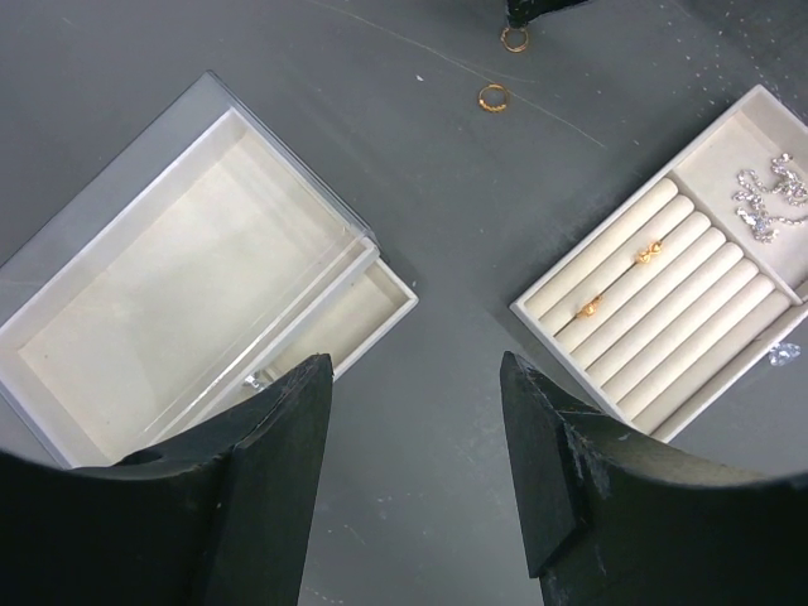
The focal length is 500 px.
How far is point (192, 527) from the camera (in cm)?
6.0
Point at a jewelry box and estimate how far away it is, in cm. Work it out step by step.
Position in the image: (669, 302)
Endpoints: (636, 193), (773, 345)
Apparent size = sqrt((773 - 636)**2 + (345 - 193)**2) = 205 px
True size ~ 13.5 cm
Distance = focal length * true size / apparent size = 500 * 13.5 / 205 = 32.9 cm
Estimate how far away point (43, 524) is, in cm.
4.1
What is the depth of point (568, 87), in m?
0.37
